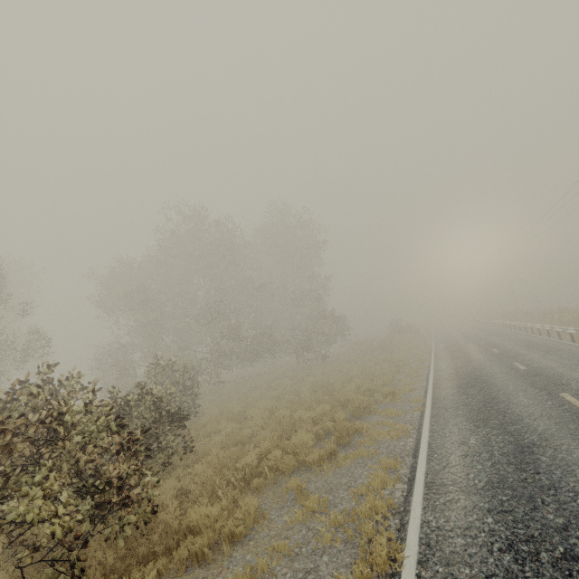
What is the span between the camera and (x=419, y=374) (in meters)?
15.9

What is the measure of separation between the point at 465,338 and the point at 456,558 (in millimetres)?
28924

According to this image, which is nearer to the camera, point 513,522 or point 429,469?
point 513,522

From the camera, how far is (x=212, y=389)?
24.7 m

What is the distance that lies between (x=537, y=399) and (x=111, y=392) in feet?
40.7

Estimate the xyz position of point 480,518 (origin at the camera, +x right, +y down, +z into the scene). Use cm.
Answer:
(275, 330, 416)

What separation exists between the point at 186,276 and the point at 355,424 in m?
21.5

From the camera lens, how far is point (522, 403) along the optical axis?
8.23 metres

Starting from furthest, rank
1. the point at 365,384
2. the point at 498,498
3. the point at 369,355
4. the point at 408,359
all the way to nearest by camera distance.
1. the point at 369,355
2. the point at 408,359
3. the point at 365,384
4. the point at 498,498

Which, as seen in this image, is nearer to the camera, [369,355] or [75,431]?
[75,431]

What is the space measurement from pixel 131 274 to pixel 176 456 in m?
22.6

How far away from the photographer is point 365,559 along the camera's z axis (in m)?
4.08

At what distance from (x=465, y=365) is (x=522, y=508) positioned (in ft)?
41.1

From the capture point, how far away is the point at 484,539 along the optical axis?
149 inches

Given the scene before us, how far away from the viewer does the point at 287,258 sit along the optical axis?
1250 inches

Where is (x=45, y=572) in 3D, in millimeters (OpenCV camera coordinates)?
(-3487, 4044, 4141)

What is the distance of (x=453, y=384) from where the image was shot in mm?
12055

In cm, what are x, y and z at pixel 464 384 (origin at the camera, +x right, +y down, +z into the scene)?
(705, 381, 1166)

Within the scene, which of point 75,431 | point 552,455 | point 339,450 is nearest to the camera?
point 75,431

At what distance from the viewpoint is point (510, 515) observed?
13.5ft

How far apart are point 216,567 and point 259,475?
10.5 ft

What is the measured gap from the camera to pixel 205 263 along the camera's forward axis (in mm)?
24672
